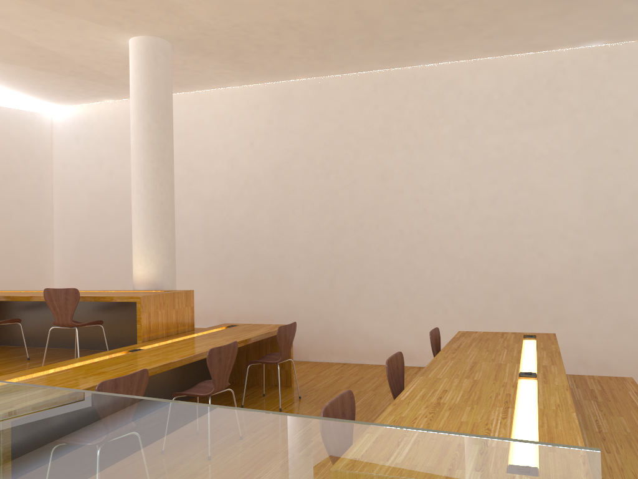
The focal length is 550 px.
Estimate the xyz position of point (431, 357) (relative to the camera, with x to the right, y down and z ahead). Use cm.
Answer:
(126, 132, 619)

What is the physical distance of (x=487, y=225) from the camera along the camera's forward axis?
5998 millimetres

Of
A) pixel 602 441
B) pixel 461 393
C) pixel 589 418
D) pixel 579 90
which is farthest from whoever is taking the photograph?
pixel 579 90

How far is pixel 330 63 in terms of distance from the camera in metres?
6.31

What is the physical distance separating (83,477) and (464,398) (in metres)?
1.64

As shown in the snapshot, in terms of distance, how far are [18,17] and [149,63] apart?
1223 millimetres

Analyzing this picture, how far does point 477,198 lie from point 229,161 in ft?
10.4

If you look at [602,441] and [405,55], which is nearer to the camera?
[602,441]

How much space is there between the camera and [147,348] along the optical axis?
14.3 feet

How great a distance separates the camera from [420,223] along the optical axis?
20.6ft

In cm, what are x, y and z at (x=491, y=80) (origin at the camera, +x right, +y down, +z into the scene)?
(188, -173, 601)

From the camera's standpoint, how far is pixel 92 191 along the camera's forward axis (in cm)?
800

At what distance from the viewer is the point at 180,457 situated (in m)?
1.93

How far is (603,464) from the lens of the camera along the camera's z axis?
98.7 inches

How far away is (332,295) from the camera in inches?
261

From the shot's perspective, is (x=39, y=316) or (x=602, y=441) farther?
(x=39, y=316)

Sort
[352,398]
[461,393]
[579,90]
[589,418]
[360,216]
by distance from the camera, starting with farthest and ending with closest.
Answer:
1. [360,216]
2. [579,90]
3. [589,418]
4. [461,393]
5. [352,398]

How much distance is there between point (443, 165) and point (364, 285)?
5.42 feet

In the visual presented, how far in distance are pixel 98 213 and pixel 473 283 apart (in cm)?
529

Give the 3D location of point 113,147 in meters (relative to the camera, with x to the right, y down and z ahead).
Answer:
(-2.93, -1.31, 7.87)

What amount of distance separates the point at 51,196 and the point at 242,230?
3.27m

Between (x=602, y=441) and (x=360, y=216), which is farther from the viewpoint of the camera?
(x=360, y=216)

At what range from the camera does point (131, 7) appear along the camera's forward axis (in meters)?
5.01
